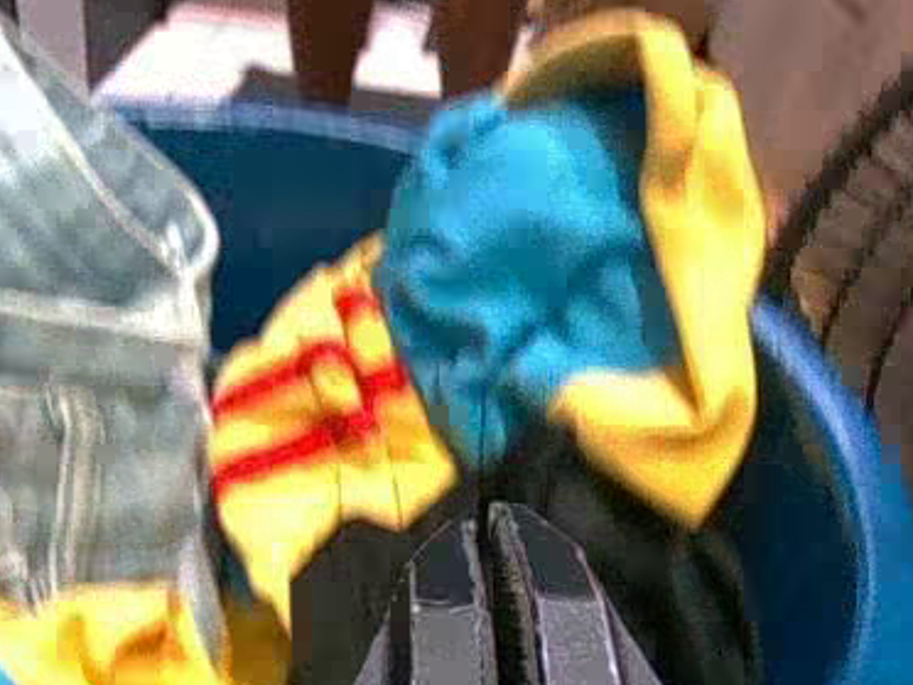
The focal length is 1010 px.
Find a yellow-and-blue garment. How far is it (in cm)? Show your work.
Position in the image: (565, 276)
Endpoints: (544, 417), (652, 16)
Size in the image = √((652 - 544)² + (417 - 16)²) = 415 px
Real size ≈ 11.8 cm
Depth = focal length · real size / size in the image = 1010 · 11.8 / 415 = 28.7 cm
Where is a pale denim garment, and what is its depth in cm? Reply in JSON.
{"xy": [15, 344], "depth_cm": 24.3}
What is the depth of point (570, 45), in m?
0.30
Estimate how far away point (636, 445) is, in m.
0.26
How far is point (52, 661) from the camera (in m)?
0.20
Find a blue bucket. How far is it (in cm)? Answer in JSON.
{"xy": [818, 511], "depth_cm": 24.0}
